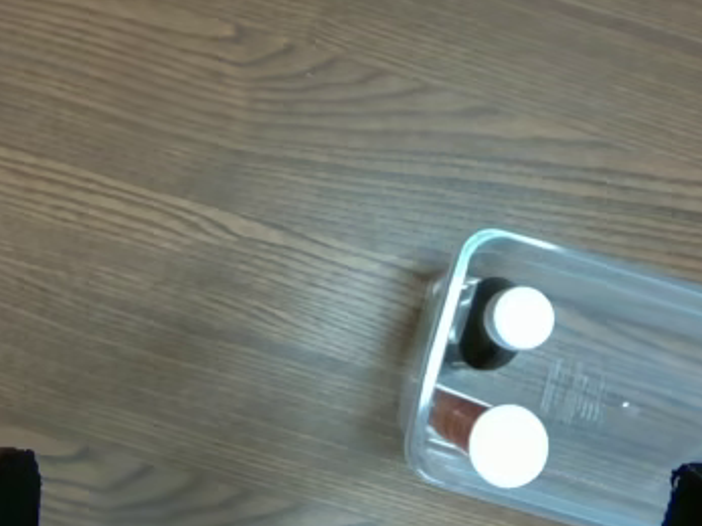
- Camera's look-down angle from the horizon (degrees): 81
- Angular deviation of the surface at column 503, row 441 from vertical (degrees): 84
